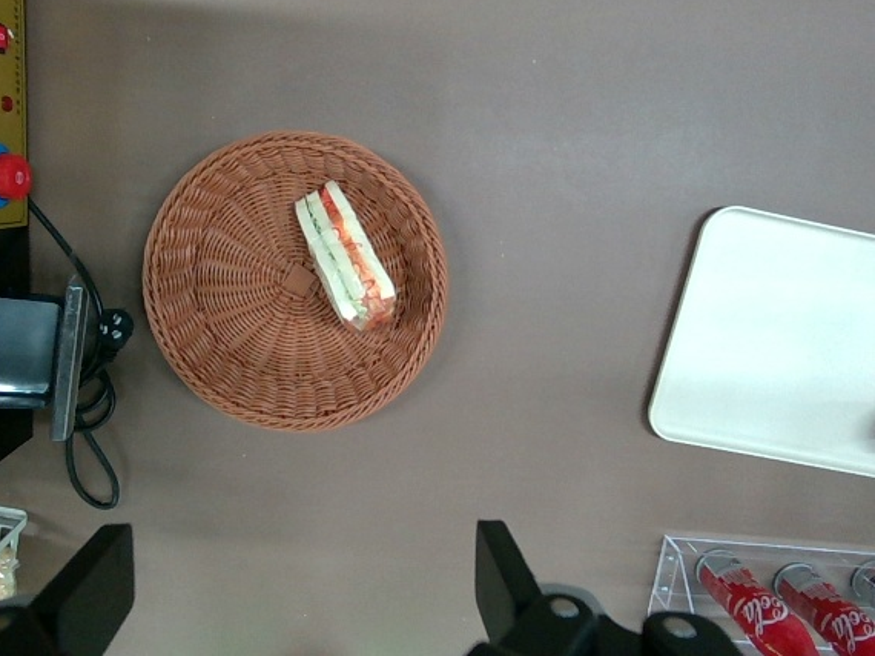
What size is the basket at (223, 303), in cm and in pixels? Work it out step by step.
Actual size ≈ 29.0 cm
Opposite edges: (143, 281), (447, 281)
Apparent size = 447 - 143 = 304 px
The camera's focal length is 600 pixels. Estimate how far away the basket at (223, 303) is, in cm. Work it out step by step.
Depth = focal length * actual size / apparent size = 600 * 29.0 / 304 = 57.2 cm
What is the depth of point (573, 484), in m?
0.673
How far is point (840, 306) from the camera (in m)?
0.643
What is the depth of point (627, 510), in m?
0.681
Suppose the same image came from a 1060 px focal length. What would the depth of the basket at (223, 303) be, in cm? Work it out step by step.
Depth = focal length * actual size / apparent size = 1060 * 29.0 / 304 = 101.1 cm
